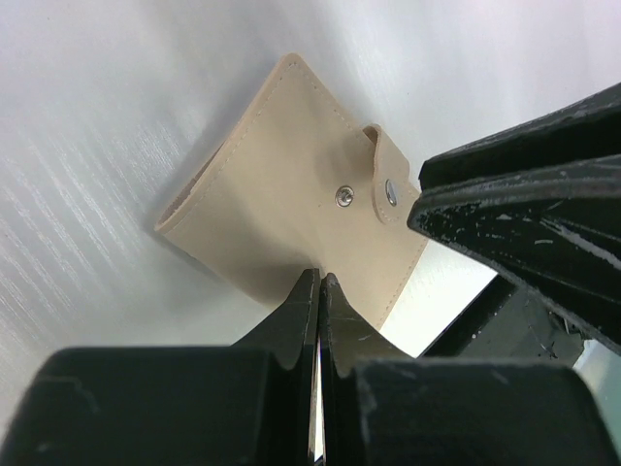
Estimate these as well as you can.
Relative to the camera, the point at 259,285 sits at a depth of 5.6 in.
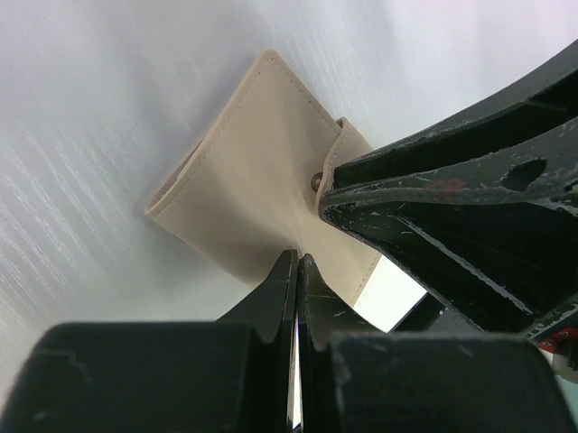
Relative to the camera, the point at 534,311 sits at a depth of 3.8 in.
